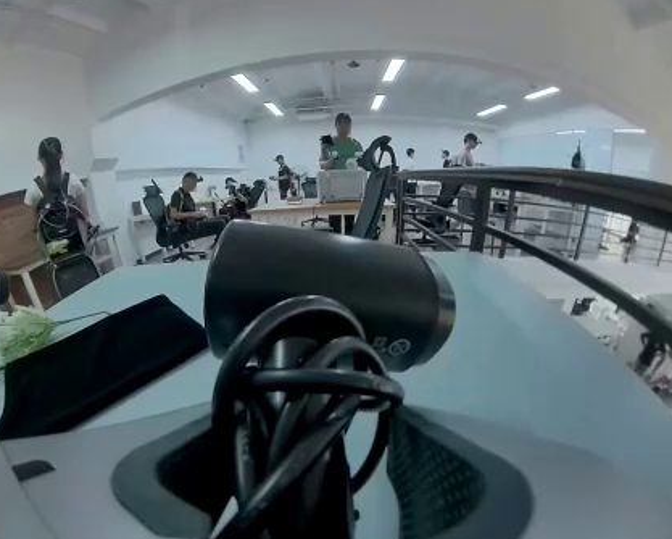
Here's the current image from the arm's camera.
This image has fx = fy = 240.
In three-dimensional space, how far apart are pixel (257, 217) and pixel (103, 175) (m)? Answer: 2.526 m
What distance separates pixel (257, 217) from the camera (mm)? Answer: 1958 mm
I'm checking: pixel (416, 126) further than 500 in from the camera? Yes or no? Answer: no
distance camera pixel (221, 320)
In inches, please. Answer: 3.7 in
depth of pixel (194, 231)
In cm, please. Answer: 284.6 cm
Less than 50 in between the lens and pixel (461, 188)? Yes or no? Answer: no
